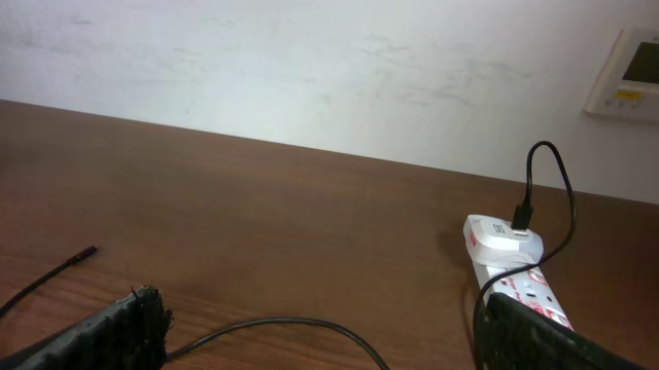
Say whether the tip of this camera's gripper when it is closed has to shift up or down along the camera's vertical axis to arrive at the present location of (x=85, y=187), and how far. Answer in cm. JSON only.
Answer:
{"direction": "up", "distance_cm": 3.0}

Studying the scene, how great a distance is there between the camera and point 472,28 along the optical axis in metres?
0.511

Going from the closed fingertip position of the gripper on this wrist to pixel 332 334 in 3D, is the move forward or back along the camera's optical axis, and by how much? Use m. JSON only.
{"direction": "forward", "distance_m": 0.192}

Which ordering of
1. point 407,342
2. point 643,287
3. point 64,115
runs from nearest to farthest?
1. point 407,342
2. point 643,287
3. point 64,115

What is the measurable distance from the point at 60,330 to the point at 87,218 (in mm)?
163

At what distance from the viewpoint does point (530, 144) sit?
577 millimetres

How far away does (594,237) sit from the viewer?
1.548ft

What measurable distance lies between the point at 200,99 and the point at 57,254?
0.380 m

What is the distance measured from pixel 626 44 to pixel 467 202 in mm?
322

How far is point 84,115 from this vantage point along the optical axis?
2.187 feet

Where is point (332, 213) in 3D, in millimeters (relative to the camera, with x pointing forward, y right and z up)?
(455, 7, -40)

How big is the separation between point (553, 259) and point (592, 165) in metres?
0.271

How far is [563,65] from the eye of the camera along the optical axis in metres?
0.514

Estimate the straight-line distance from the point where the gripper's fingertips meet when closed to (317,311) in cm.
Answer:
22.7

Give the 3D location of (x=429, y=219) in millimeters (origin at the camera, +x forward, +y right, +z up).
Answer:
(468, 144, -50)

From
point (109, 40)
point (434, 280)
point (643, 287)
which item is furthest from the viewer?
point (109, 40)

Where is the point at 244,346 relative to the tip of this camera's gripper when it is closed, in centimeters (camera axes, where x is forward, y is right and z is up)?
(17.3, -6.6, -9.7)

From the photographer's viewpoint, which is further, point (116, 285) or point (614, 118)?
point (614, 118)

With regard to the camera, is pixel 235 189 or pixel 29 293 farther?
pixel 235 189

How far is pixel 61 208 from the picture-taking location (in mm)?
401

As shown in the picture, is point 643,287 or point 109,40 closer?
point 643,287

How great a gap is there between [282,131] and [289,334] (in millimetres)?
425

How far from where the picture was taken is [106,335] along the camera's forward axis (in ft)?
0.231

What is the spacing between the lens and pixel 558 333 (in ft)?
0.221

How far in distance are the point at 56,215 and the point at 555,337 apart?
1.595 feet

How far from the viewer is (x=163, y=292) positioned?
1.006 feet

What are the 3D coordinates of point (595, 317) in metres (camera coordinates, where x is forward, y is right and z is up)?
(0.338, 0.274, -0.136)
